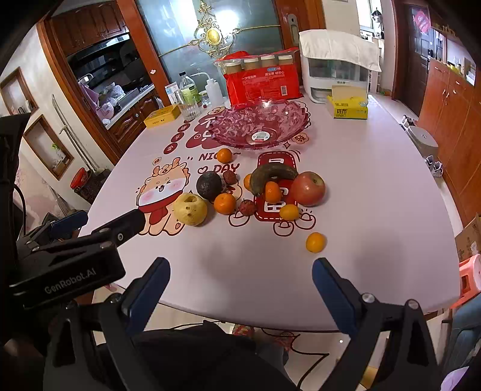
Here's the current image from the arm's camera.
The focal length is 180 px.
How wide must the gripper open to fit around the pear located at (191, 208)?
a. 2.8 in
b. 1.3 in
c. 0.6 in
a.
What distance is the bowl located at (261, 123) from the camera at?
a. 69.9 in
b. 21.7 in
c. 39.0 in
b.
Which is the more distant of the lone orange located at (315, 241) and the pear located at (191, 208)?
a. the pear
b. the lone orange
a.
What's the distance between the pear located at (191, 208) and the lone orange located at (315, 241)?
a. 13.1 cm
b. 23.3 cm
b.
